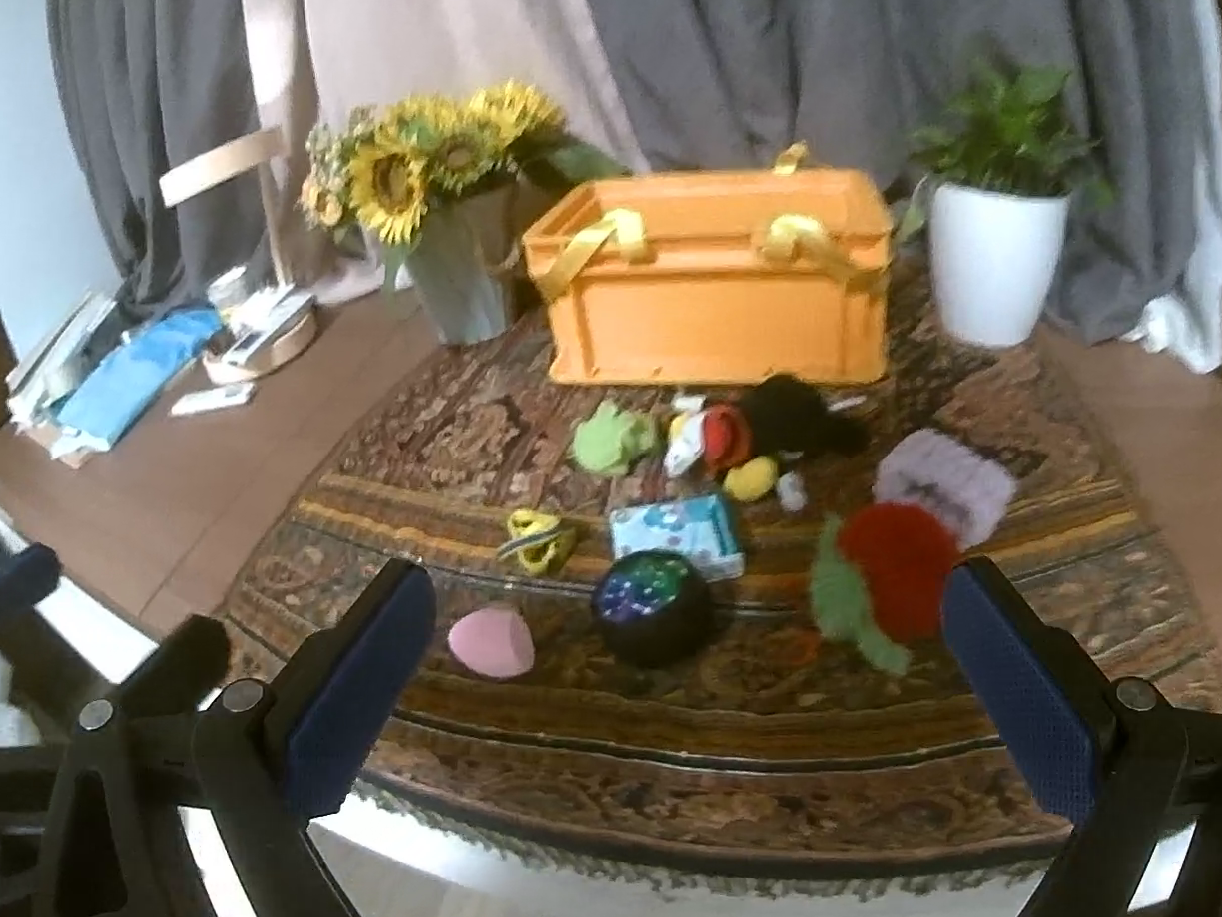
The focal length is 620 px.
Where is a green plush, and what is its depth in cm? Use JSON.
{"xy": [613, 441], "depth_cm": 43.2}
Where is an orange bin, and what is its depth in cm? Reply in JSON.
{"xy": [716, 296], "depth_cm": 48.8}
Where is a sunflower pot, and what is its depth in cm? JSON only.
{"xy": [456, 236], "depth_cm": 56.9}
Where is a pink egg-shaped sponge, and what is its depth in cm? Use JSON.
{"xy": [493, 645], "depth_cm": 29.3}
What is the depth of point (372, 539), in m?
0.399
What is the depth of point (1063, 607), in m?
0.297
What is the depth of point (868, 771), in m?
0.241
